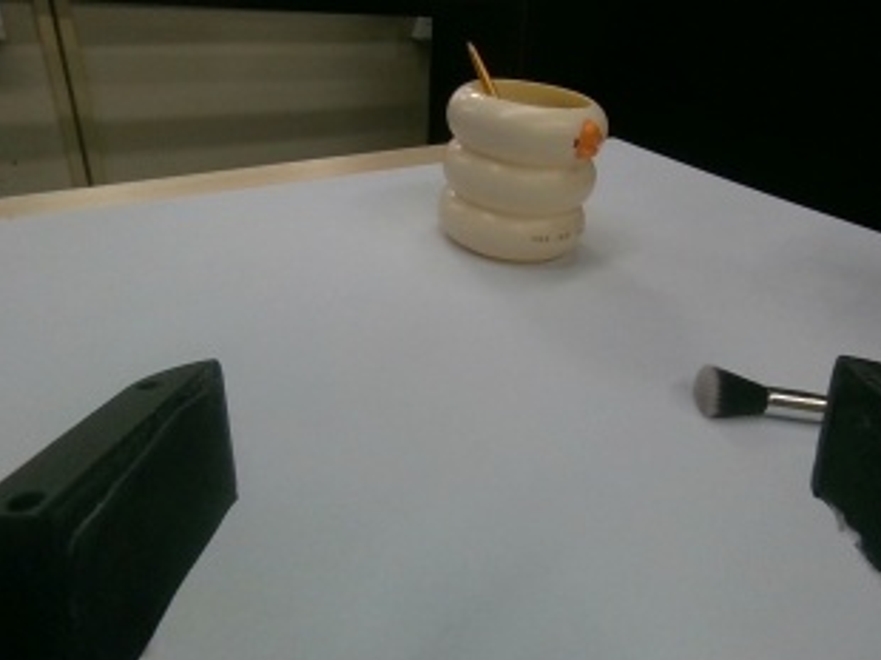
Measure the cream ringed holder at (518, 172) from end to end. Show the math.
Real span ≈ 9.4 cm
Edge pixels: (445, 164), (595, 178)
Span in pixels = √((595 − 445)² + (178 − 164)²) = 151 px
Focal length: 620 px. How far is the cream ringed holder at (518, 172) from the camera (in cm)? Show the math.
Depth = focal length × real span / span in pixels = 620 × 9.4 / 151 = 38.6 cm
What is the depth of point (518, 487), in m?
0.23
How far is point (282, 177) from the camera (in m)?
0.54
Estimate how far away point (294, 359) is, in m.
0.29
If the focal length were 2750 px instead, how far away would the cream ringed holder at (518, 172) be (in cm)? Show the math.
Depth = focal length × real span / span in pixels = 2750 × 9.4 / 151 = 171.2 cm
